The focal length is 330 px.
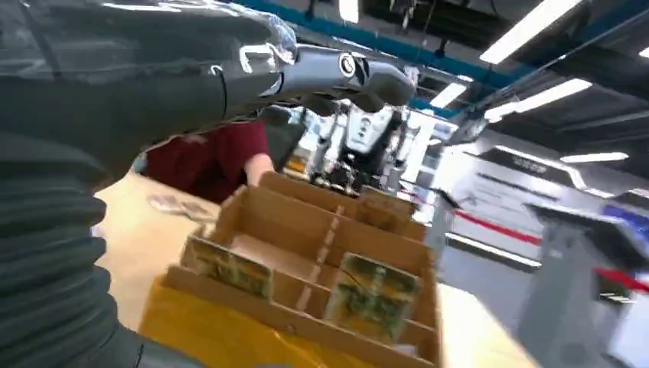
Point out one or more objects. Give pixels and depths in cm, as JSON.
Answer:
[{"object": "box", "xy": [306, 253], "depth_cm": 32.3}]

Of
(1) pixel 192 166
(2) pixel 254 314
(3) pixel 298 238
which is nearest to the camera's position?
(2) pixel 254 314

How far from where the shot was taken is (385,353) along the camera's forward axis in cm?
19.5

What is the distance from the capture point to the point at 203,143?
33.22 inches

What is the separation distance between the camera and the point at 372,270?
8.43 inches

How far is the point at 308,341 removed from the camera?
202mm

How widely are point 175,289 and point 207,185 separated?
69.2 cm

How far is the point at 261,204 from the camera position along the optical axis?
0.326 metres

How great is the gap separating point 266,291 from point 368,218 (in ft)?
0.432

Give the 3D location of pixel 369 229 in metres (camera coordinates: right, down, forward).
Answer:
(0.036, 0.041, 0.304)

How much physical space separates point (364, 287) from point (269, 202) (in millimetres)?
144

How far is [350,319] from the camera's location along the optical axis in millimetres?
219

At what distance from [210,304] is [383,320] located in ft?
0.371

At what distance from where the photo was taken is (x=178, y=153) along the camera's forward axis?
2.779 ft

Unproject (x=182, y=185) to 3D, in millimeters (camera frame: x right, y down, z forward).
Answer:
(-386, -2, 855)

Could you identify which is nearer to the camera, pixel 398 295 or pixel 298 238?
pixel 398 295

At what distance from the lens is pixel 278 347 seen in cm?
19.7
